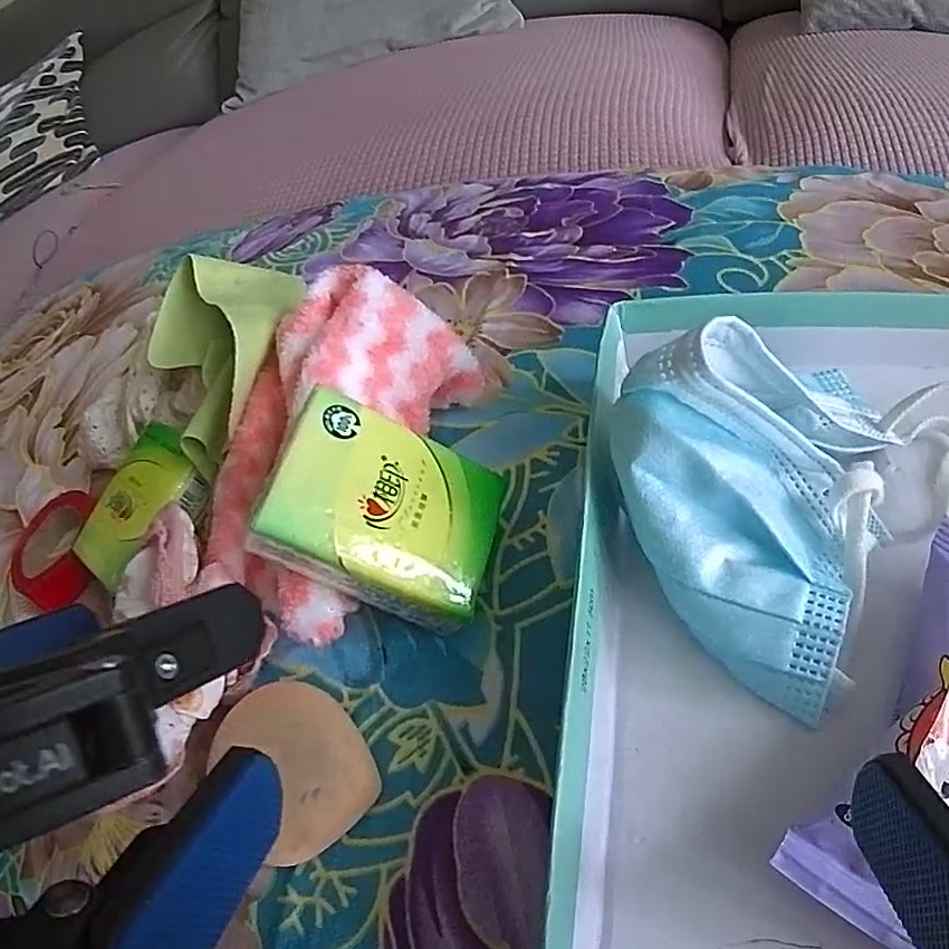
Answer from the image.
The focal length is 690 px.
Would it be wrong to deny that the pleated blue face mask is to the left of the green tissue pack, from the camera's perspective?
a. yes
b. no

b

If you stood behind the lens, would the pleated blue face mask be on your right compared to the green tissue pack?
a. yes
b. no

a

